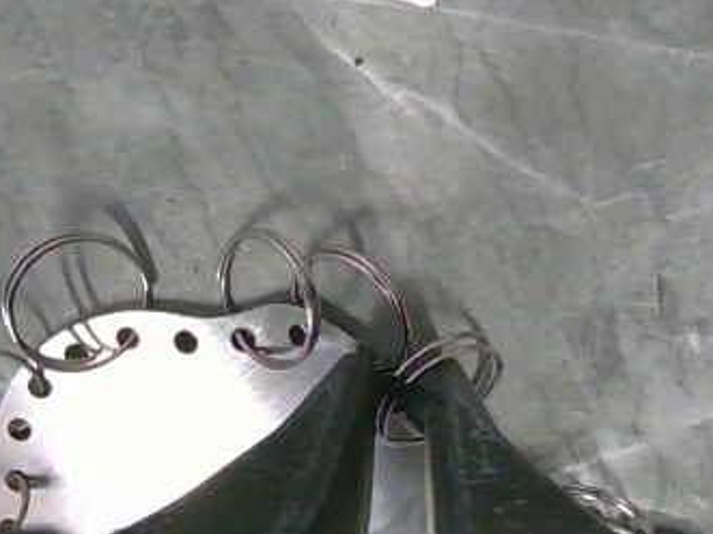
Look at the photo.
- Figure out the depth difference between the point at (313, 367) and the closer point at (231, 513)
Give it in cm. Answer in a sentence.
- Taking the point at (231, 513) as the reference, the point at (313, 367) is farther away by 7.2cm.
- Next, the distance between the point at (291, 91) and the point at (334, 237). Give it in cm. Answer in a sentence.
- The distance from the point at (291, 91) to the point at (334, 237) is 2.4cm.
- Who is nearer to the camera, the point at (291, 91) or the point at (451, 451)? Answer in a sentence.
- Depth-wise, of the point at (291, 91) and the point at (451, 451), the nearer is the point at (451, 451).
- Range to the point at (472, 95) (cm)? Answer in a sentence.
- Along the camera's viewing axis, the point at (472, 95) is 14.3cm out.
- Range to the point at (334, 237) (cm)? Answer in a sentence.
- Relative to the camera, the point at (334, 237) sits at a depth of 15.1cm.
